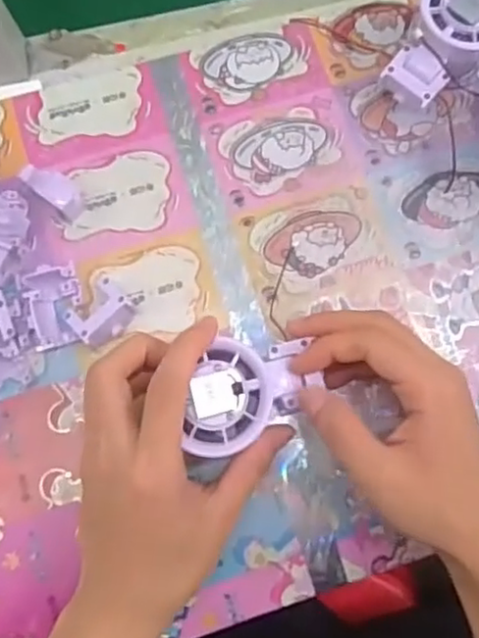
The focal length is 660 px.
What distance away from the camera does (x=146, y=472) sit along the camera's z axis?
0.316 meters

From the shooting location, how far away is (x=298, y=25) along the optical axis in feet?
1.410

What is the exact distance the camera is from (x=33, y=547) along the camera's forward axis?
382mm

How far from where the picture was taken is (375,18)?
43.3 cm

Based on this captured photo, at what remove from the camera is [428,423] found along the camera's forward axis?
1.051 feet

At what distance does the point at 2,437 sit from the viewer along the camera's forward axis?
1.275 feet

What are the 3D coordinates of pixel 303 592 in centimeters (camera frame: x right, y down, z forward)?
(3.7, 15.2, 39.1)

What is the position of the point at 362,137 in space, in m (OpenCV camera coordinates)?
(0.080, -0.118, 0.417)

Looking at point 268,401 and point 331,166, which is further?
point 331,166

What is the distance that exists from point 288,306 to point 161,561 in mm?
155

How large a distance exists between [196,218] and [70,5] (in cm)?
43.5

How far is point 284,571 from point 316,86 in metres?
0.297

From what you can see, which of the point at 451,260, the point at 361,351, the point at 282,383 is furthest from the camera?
the point at 451,260

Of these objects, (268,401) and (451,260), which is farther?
(451,260)

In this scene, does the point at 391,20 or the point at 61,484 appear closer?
the point at 61,484

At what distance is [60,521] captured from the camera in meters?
0.384

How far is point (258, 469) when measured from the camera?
0.359 m

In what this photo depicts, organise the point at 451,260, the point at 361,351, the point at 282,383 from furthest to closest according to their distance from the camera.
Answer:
the point at 451,260 → the point at 282,383 → the point at 361,351

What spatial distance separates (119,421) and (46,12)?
0.553m

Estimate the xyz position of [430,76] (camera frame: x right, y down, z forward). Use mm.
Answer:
(117, -148, 387)

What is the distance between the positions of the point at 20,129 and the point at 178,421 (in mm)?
224

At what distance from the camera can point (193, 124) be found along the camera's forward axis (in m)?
0.419

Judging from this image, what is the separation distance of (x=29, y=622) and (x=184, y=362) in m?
0.174
